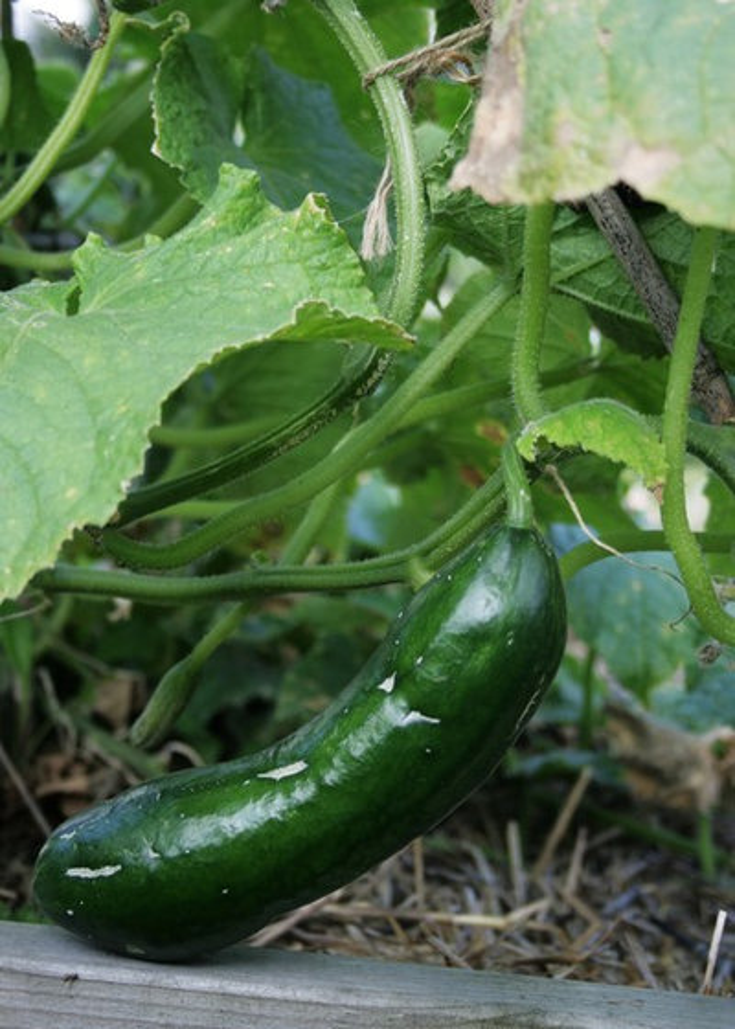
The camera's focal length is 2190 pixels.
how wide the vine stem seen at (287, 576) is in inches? about 0.4 inches
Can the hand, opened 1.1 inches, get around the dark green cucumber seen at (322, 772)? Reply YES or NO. NO
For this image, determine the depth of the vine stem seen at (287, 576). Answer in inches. about 28.8 inches
